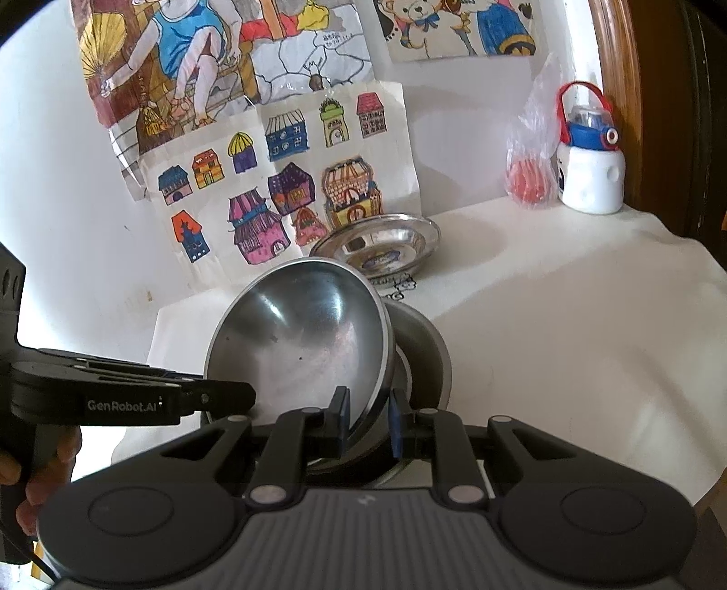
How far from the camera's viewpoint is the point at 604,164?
350 mm

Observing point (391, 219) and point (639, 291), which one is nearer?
point (639, 291)

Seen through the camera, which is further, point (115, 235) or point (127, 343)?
point (127, 343)

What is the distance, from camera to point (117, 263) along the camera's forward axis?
1.396ft

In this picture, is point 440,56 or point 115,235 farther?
point 115,235

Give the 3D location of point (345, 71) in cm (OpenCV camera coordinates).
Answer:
(-3.1, -32.2, 35.9)

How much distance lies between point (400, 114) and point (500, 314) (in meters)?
0.310

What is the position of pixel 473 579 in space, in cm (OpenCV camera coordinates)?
(1.5, 3.7, 3.4)

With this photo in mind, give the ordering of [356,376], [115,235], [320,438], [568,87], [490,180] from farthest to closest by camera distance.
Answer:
[490,180], [115,235], [568,87], [356,376], [320,438]

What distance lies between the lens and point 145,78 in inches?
11.18

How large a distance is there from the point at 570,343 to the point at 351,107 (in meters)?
0.391

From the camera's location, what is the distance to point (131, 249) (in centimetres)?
42.1

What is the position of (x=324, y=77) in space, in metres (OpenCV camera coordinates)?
(-0.058, -0.312, 0.359)

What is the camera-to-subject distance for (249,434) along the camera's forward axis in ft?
0.278

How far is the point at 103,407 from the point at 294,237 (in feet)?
1.349

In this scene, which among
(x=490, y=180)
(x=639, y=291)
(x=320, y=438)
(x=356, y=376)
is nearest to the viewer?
(x=320, y=438)

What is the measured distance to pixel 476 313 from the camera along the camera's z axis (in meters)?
0.322

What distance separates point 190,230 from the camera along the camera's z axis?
43.6cm

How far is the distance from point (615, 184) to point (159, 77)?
2.134ft

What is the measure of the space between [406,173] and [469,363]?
31.4 centimetres

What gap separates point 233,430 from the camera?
0.081 metres

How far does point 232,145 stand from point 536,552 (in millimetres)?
481

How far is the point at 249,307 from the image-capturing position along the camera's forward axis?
0.204 m
